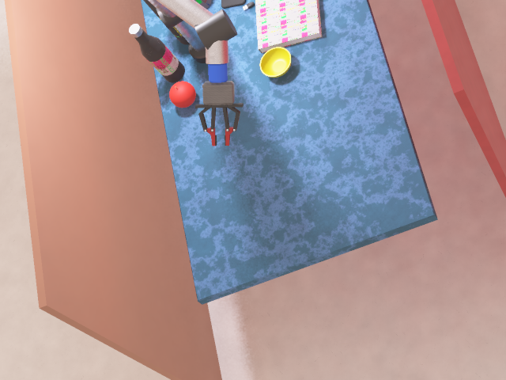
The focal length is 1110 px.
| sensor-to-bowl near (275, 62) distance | 284 centimeters |
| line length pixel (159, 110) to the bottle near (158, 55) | 92 centimeters |
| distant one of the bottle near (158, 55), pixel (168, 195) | Pixel (168, 195) |
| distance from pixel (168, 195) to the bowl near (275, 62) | 83 centimeters |
